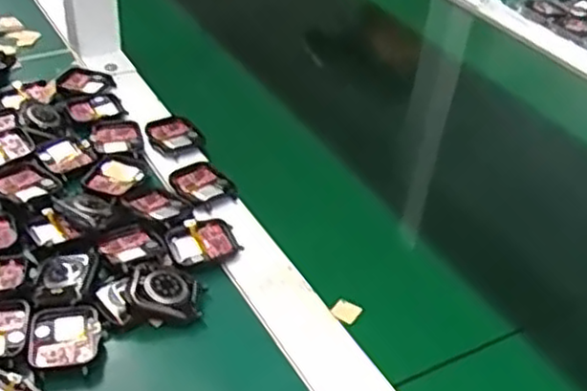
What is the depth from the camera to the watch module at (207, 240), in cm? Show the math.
Edges: (167, 247), (233, 235)
Actual size across the line of sight ≈ 4.4 cm
Size in pixels = √((233 - 167)² + (247 - 235)²) = 67 px
Focal length ≈ 710 px
Distance from the camera = focal length · actual size / size in pixels = 710 · 4.4 / 67 = 46.6 cm
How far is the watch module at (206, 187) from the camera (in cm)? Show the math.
Edges: (169, 185), (234, 185)
Actual size across the line of sight ≈ 4.6 cm
Size in pixels = 234 - 169 = 65 px
Distance from the camera = focal length · actual size / size in pixels = 710 · 4.6 / 65 = 50.2 cm
